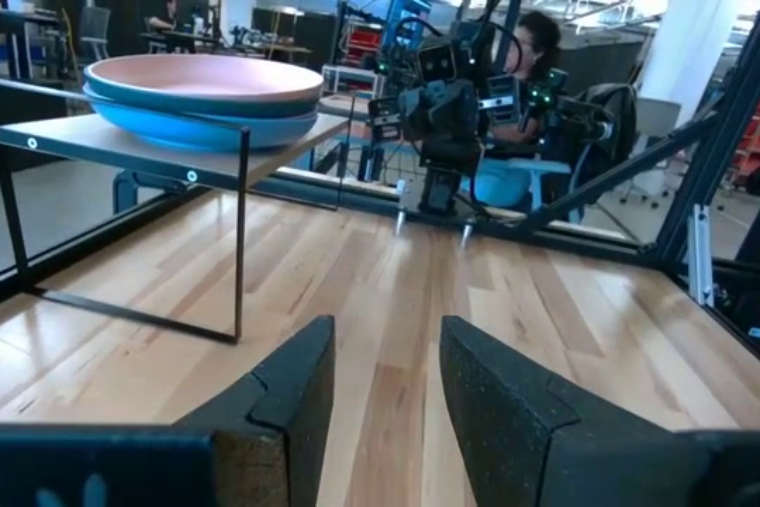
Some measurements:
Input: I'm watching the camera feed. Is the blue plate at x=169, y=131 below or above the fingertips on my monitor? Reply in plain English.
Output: The blue plate at x=169, y=131 appears above the fingertips in the 2D image.
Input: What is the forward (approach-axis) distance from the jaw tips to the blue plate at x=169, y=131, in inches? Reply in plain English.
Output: Along the gripper's pointing direction, the blue plate at x=169, y=131 lies ahead of the fingertips by 9.5 inches.
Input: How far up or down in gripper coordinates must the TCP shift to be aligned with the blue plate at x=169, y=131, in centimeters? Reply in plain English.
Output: The gripper's vertical error to the blue plate at x=169, y=131, expressed in its own frame, is 2.9 centimeters up.
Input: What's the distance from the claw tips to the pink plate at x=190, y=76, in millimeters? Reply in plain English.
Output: The Euclidean distance from the gripper fingertips to the pink plate at x=190, y=76 is 423 millimeters.
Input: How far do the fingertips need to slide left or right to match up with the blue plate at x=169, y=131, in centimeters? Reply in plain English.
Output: The side offset from the fingertips to the blue plate at x=169, y=131 works out to 14.2 centimeters left.
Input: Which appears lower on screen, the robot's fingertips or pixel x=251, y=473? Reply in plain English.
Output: Pixel x=251, y=473 is lower in the camera image.
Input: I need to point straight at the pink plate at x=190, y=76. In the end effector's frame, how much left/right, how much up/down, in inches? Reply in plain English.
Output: The alignment correction needed for the pink plate at x=190, y=76 in the gripper's frame is 6.7 inches left and 2.8 inches up.
